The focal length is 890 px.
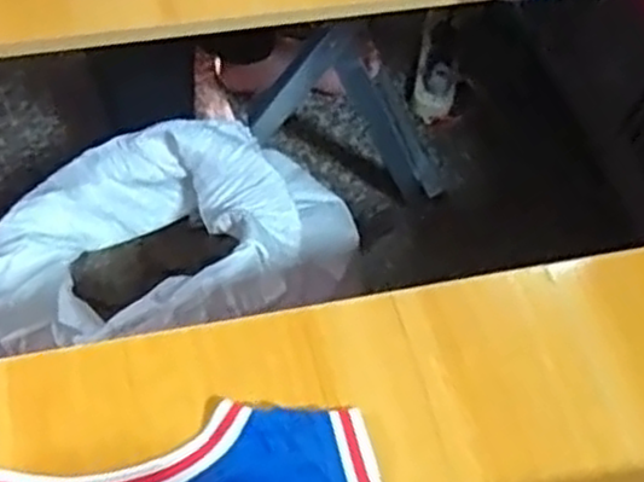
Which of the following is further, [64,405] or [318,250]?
[318,250]

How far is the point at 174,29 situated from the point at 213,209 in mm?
251

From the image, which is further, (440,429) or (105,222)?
(105,222)

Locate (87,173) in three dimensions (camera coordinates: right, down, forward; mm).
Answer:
(-211, -61, 786)

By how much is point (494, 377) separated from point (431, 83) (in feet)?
2.730

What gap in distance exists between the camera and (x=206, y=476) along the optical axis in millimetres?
410

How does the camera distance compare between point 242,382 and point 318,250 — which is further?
point 318,250

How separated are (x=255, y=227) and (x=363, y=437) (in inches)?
11.20

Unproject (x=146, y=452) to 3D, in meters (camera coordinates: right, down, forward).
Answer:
(-0.082, 0.099, 0.421)

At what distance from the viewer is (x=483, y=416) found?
455 millimetres

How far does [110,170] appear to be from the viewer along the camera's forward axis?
778 mm

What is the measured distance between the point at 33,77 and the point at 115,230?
1.489 feet

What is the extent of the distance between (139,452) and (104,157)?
0.416 metres

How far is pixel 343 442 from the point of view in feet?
1.400

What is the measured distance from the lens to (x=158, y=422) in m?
0.429

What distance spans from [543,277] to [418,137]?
2.510ft

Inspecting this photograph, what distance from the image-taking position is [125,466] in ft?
1.368

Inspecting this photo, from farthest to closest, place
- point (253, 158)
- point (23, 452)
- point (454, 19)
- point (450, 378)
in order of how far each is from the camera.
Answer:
1. point (454, 19)
2. point (253, 158)
3. point (450, 378)
4. point (23, 452)

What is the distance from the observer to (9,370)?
433mm

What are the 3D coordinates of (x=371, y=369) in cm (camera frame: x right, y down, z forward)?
(2.4, 6.4, 45.4)

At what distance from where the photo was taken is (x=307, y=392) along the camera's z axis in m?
0.443

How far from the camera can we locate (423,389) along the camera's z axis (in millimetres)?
456

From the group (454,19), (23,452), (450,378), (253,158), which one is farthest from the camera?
(454,19)
